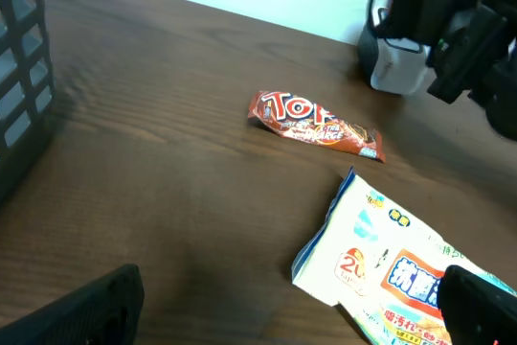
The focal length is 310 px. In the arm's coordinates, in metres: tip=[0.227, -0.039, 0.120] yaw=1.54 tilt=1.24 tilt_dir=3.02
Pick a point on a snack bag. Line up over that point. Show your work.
Snack bag: at (400, 278)
Spot straight below the gripper: below the picture
Gap right in the picture ~ 0.116 m
Gap up in the picture ~ 0.063 m
Picture right, in the arm's axes = (cos(yaw), sin(yaw)) = (cos(1.54), sin(1.54)) = (0.031, 1.000)
Picture up, in the arm's axes = (-sin(yaw), cos(yaw)) = (-1.000, 0.031)
Move = gap right * picture right + gap up * picture up = 0.116 * (0.031, 1.000) + 0.063 * (-1.000, 0.031) = (-0.059, 0.118) m
Goal = tip + move = (0.227, -0.039) + (-0.059, 0.118) = (0.168, 0.079) m
Length of the move = sqrt((-0.059)**2 + 0.118**2) = 0.132 m
Lined up before moving (within 0.02 m)? 0.132 >= 0.02, so no
